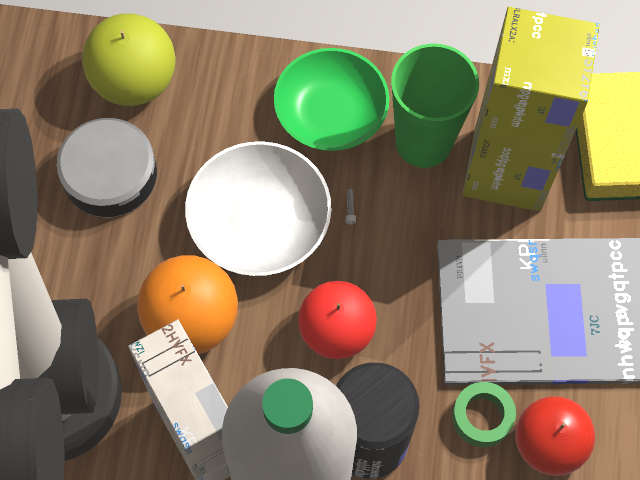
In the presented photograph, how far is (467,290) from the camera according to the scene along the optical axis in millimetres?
1105

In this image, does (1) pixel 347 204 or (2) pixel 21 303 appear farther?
(1) pixel 347 204

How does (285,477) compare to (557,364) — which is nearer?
(285,477)

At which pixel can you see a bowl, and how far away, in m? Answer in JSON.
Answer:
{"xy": [258, 208], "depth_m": 1.139}

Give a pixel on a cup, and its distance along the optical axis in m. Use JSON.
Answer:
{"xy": [433, 95], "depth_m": 1.139}

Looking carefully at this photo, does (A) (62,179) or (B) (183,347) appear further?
(A) (62,179)

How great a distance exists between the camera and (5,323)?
0.735 metres

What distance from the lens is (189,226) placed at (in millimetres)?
1102

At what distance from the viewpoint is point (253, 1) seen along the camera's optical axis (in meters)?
2.116

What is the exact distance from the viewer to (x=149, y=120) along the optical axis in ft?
3.853

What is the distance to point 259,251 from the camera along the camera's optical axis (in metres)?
1.123

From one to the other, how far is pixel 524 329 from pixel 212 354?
26.7 centimetres

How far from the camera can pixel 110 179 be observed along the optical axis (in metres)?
1.114

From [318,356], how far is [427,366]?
0.306 ft

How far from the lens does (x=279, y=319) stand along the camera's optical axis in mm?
1105

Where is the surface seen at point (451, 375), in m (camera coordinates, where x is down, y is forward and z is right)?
(0.114, 1.077, 0.111)

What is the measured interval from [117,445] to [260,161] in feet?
0.912

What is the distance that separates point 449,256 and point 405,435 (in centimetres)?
21.9

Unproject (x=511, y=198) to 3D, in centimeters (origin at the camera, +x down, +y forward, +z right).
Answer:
(-3.7, 113.1, 16.9)
